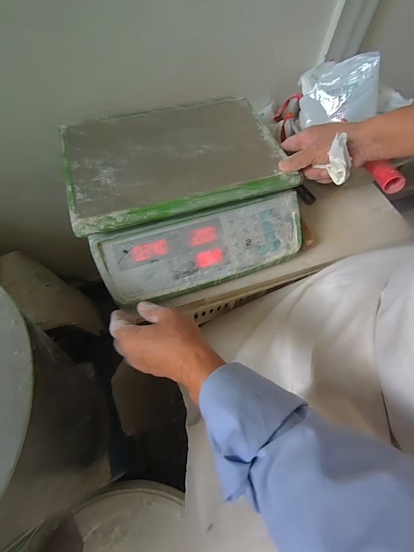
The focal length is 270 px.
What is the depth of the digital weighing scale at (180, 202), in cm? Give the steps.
Edges: (69, 220), (301, 182)
Actual size ≈ 37.4 cm
Size in pixels = √((301 - 69)² + (220 - 182)²) = 235 px
Distance = focal length · actual size / size in pixels = 270 · 37.4 / 235 = 43.0 cm
